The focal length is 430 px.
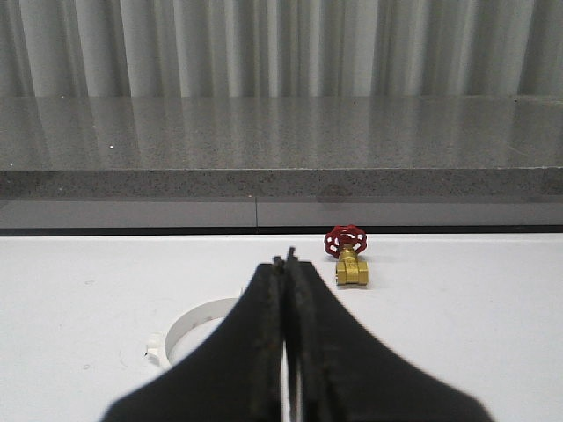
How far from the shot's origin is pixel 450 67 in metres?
1.086

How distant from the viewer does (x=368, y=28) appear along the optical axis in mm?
1034

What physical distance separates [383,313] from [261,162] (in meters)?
0.266

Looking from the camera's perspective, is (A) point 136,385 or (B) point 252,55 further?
(B) point 252,55

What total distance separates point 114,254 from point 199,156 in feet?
0.581

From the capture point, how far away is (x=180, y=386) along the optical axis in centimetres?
6.4

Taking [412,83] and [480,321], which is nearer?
[480,321]

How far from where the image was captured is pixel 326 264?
20.84 inches

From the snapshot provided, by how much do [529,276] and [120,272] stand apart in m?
0.477

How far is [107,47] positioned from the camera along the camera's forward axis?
1123mm

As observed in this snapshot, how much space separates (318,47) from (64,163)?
2.164 ft

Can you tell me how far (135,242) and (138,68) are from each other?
26.77 inches

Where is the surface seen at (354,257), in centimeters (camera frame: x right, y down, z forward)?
(8.2, 7.5, 49.5)

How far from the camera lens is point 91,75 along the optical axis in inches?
44.66

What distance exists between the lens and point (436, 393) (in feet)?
0.205

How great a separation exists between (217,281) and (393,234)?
0.846ft

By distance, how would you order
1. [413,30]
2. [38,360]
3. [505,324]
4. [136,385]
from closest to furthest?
[136,385], [38,360], [505,324], [413,30]

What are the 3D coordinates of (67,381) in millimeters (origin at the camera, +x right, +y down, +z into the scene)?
(-178, 158, 361)

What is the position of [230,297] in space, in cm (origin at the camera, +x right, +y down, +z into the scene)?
(-5.3, 10.9, 44.2)

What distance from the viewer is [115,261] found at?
1.793 feet

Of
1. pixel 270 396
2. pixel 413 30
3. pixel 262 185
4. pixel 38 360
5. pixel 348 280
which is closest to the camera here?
pixel 270 396

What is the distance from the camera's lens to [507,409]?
327mm

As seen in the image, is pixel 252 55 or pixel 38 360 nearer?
pixel 38 360
